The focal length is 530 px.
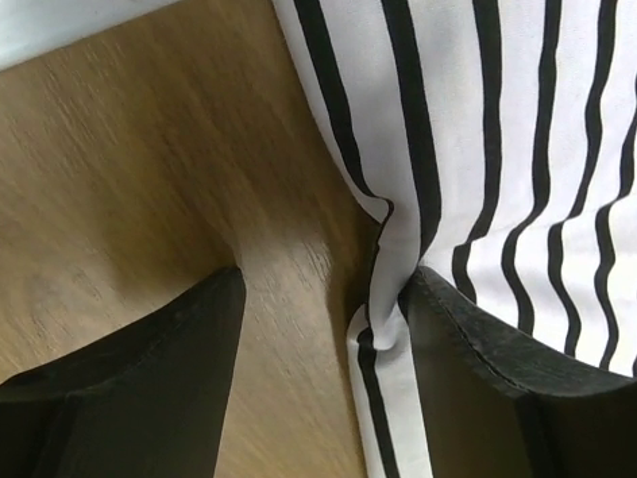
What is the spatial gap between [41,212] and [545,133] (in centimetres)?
13.8

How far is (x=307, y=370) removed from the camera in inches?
7.02

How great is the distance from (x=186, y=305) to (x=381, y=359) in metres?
0.081

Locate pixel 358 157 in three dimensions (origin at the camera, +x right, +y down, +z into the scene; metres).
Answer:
(0.011, -0.022, 0.142)

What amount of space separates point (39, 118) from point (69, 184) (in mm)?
17

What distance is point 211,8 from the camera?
0.414 feet

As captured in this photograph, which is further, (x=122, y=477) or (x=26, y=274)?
(x=26, y=274)

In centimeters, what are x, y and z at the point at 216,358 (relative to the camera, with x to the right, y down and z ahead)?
(-2.3, 2.7, 12.2)

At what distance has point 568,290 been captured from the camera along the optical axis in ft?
0.582

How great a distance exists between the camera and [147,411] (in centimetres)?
8.2

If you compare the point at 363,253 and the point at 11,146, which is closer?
the point at 11,146

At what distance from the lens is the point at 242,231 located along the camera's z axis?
15.2cm

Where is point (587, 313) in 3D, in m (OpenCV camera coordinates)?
(0.096, 0.027, 0.183)

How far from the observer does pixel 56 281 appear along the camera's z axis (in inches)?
5.63

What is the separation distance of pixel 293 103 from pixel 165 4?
0.128 ft

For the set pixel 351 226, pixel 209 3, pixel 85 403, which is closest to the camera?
pixel 85 403

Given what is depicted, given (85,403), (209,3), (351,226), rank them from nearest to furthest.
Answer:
1. (85,403)
2. (209,3)
3. (351,226)

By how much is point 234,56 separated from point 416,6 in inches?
1.84

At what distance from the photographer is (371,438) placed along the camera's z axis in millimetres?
189

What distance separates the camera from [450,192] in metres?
0.146

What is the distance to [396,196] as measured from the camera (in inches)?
5.67

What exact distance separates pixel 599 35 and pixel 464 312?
3.71 inches

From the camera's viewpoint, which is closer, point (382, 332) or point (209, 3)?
point (209, 3)
